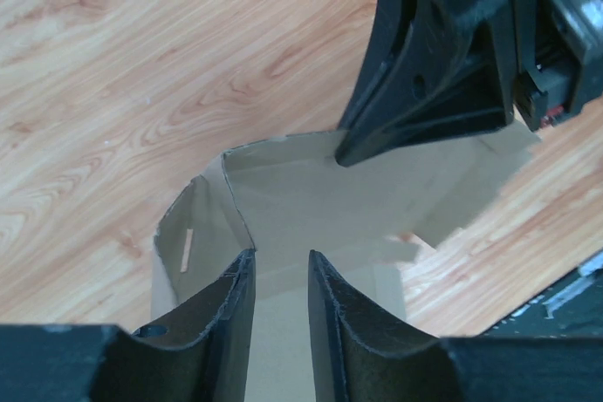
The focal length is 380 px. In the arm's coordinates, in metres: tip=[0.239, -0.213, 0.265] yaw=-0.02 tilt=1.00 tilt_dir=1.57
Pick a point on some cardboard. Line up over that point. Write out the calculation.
Cardboard: pixel (273, 201)
Spot straight below the gripper: (288, 256)
Error right in the picture ≈ -0.007 m
Error up in the picture ≈ 0.031 m
Picture right, in the arm's axes = (cos(yaw), sin(yaw)) = (cos(-0.02), sin(-0.02)) = (1.000, -0.020)
Picture up, in the arm's axes = (-sin(yaw), cos(yaw)) = (0.020, 1.000)
Move = error right × picture right + error up × picture up = -0.007 × (1.000, -0.020) + 0.031 × (0.020, 1.000) = (-0.006, 0.031) m
New position = tip + move = (0.239, -0.213) + (-0.006, 0.031) = (0.233, -0.182) m
Length of the move = √((-0.006)² + 0.031²) = 0.032 m
Already lined up (within 0.02 m)? 0.032 ≥ 0.02, so no
